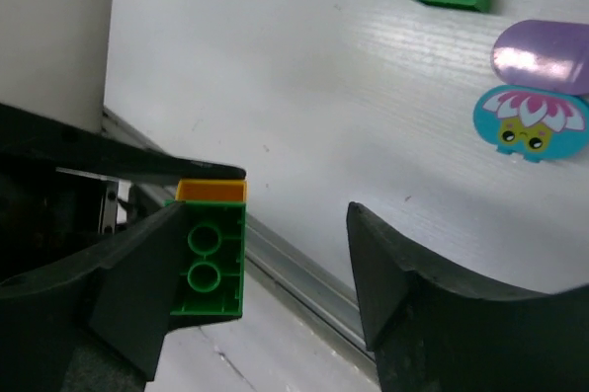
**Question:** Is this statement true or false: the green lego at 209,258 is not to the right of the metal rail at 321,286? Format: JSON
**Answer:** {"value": "true"}

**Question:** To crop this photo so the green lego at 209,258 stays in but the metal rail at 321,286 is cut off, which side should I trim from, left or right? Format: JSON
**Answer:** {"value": "right"}

